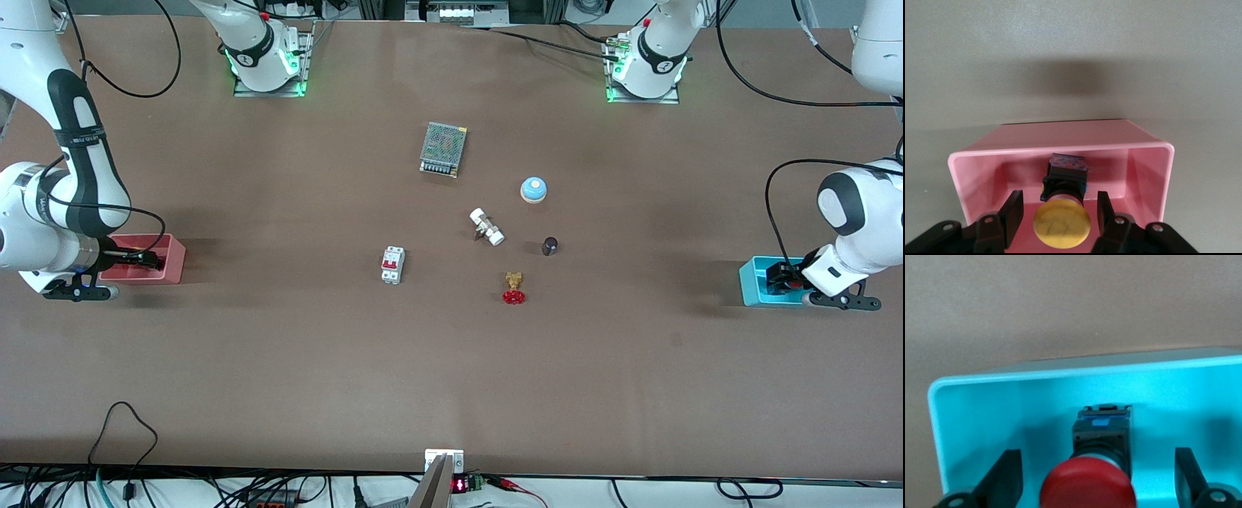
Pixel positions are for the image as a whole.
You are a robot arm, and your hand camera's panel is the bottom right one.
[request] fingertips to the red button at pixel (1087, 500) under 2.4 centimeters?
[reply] no
